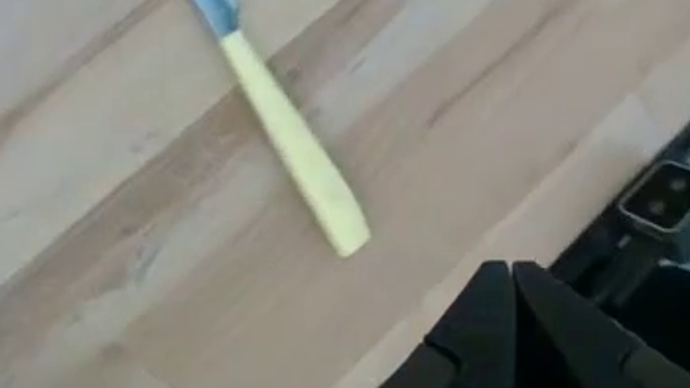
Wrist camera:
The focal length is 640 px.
What is the distance between the camera and the spot at <52, 203>, in cm? Answer in a sentence.
Answer: From the lens, the spot at <52, 203> is about 26.5 cm away.
Depth estimate for the spot at <545, 302>, please. (Unit: cm) Answer in a sentence.
Answer: The spot at <545, 302> appears at a camera distance of 8.4 cm.
Not the pixel distance, the real one: how far is the spot at <545, 302> from the spot at <150, 264>, in cm? Answer in a sentence.
Answer: The spot at <545, 302> and the spot at <150, 264> are 22.5 cm apart.
Depth estimate for the spot at <150, 264>, please. (Unit: cm) Answer in a sentence.
Answer: The spot at <150, 264> lies at roughly 28.2 cm from the camera.
how far away is the spot at <420, 286> from the camera in this shot
(Unit: cm) Answer in a sentence.
Answer: The z-distance from the camera to the spot at <420, 286> is 32.5 cm.
Say the depth of the spot at <340, 26>. (Unit: cm) Answer in a sentence.
Answer: Seen from the camera, the spot at <340, 26> lies at a depth of 28.1 cm.
